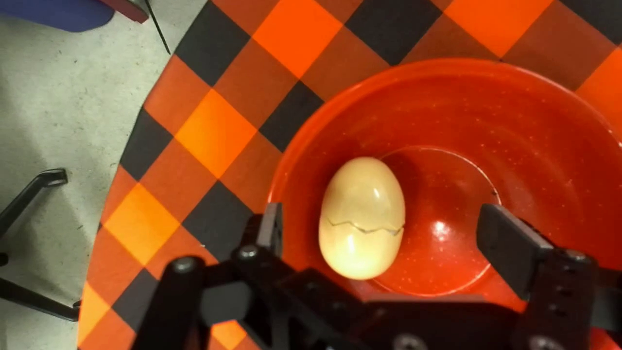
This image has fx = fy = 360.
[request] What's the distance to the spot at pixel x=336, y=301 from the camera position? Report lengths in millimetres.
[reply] 88
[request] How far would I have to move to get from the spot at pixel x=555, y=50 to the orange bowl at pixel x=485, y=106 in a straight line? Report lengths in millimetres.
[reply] 65
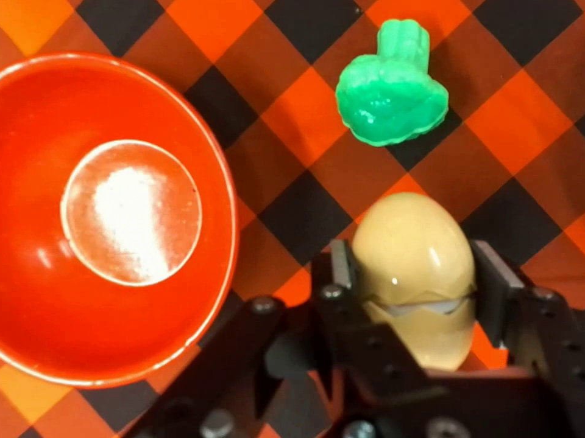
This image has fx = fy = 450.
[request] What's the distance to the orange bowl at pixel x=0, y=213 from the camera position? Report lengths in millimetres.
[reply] 260
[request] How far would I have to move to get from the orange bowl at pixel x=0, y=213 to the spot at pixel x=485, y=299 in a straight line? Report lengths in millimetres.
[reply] 254
